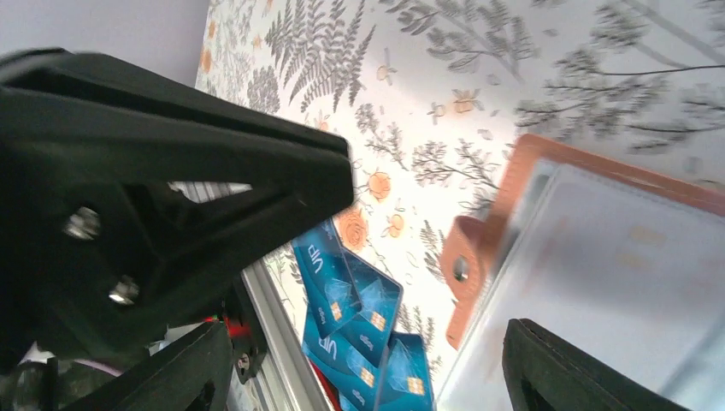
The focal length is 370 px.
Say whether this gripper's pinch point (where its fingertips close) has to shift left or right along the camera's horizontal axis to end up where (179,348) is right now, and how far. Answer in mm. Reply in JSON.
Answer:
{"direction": "left", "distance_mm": 40}

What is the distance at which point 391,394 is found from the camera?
21.2 cm

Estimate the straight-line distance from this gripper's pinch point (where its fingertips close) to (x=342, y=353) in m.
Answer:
0.16

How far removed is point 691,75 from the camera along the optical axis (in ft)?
0.36

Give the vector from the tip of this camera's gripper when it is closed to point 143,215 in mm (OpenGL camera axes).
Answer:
(-64, 32, -6)

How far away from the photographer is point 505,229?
0.14m

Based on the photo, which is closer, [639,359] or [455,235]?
[639,359]

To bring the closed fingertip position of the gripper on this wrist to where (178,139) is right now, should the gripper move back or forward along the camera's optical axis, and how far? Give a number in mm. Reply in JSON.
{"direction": "back", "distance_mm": 19}

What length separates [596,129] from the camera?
0.425 feet

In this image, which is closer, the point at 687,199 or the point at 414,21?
the point at 687,199

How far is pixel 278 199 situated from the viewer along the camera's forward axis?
10.3cm

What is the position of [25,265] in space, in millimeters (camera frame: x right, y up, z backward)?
(-70, -12, -75)

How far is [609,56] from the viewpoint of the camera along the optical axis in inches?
4.95

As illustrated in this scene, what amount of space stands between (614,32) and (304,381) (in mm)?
306

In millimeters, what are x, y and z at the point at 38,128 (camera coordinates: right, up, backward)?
(-60, 15, -67)

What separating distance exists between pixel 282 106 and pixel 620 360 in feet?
0.92

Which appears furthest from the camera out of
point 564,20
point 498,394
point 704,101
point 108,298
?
point 498,394

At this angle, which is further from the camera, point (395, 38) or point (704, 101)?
point (395, 38)

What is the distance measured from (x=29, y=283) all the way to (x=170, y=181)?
37mm

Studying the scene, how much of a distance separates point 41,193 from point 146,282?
0.03 metres

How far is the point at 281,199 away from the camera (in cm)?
10.2

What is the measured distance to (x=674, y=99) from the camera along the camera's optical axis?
0.11 metres

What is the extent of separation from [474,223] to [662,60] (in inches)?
3.28

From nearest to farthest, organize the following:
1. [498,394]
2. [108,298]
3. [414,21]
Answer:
[108,298] → [498,394] → [414,21]

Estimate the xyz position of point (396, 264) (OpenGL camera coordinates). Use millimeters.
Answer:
(18, -32, -210)

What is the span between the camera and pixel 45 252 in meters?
0.07

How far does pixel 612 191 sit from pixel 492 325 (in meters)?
0.07
